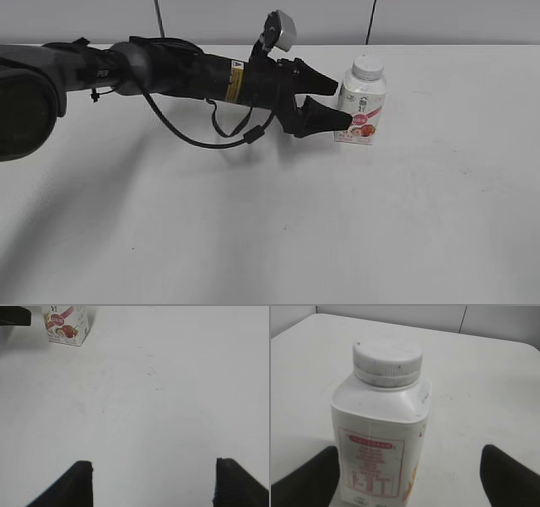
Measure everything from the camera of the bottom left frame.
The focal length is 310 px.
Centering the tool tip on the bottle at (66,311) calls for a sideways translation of 12 cm to the left.
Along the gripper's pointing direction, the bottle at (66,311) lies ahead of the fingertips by 37 cm.
